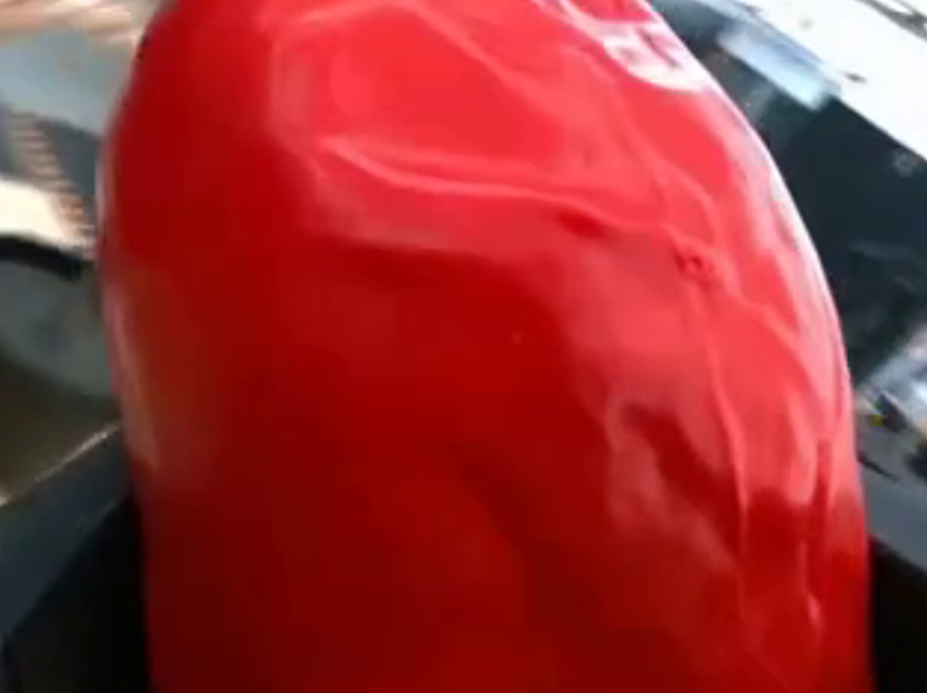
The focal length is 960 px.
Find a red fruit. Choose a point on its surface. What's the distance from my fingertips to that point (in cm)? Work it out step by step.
Where the fingertips would meet: at (457, 431), depth ≈ 10.9 cm
Red fruit: at (475, 339), depth ≈ 6.2 cm
Forward = object depth − fingertip depth = 6.2 − 10.9 = -4.7 cm
Right of the fingertips ≈ -0.3 cm
Down from the fingertips ≈ -1.4 cm
Distance = √(forward² + right² + down²) = √((-4.7)² + (-0.3)² + (-1.4)²) = 4.9 cm
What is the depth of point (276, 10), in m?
0.070
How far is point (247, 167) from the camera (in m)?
0.066
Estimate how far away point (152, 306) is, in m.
0.070
